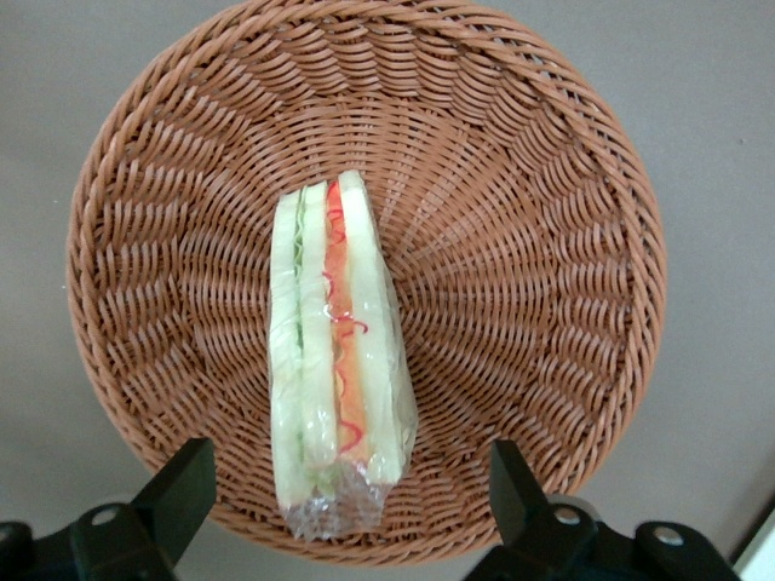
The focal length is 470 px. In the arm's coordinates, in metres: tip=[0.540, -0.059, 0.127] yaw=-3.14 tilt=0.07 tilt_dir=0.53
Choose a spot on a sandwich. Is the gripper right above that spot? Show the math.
Sandwich: pixel (333, 363)
Going straight down, the gripper lands at: (358, 435)
Gap right in the image ≈ -0.012 m
Gap up in the image ≈ 0.021 m
Image right, in the arm's axes = (cos(yaw), sin(yaw)) = (cos(-3.14), sin(-3.14)) = (-1.000, -0.002)
Image up, in the arm's axes = (-sin(yaw), cos(yaw)) = (0.002, -1.000)
Move = gap right * image right + gap up * image up = -0.012 * (-1.000, -0.002) + 0.021 * (0.002, -1.000) = (0.012, -0.021) m
Target = tip + move = (0.540, -0.059) + (0.012, -0.021) = (0.552, -0.080) m
Length of the move = sqrt(0.012^2 + (-0.021)^2) = 0.024 m
Lined up (within 0.02 m)? 0.024 >= 0.02, so no
